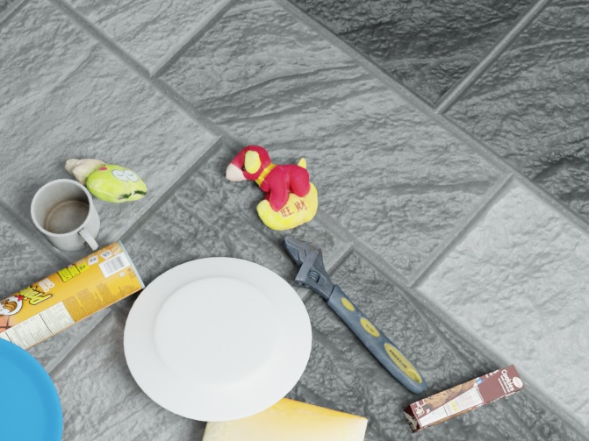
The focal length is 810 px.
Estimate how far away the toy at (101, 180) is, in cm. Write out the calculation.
Edge pixels: (65, 168), (147, 191)
Physical size ~ 11.9 cm
Apparent size = sqrt((147 - 65)**2 + (191 - 168)**2) = 85 px
Distance from the camera = focal length * physical size / apparent size = 810 * 11.9 / 85 = 113.4 cm
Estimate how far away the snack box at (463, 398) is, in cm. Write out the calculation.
Edge pixels: (407, 420), (519, 376)
Physical size ~ 15.3 cm
Apparent size = sqrt((519 - 407)**2 + (420 - 376)**2) = 120 px
Distance from the camera = focal length * physical size / apparent size = 810 * 15.3 / 120 = 103.3 cm
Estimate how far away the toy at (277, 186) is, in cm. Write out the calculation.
Edge pixels: (225, 177), (309, 177)
Physical size ~ 11.7 cm
Apparent size = 309 - 225 = 84 px
Distance from the camera = focal length * physical size / apparent size = 810 * 11.7 / 84 = 112.8 cm
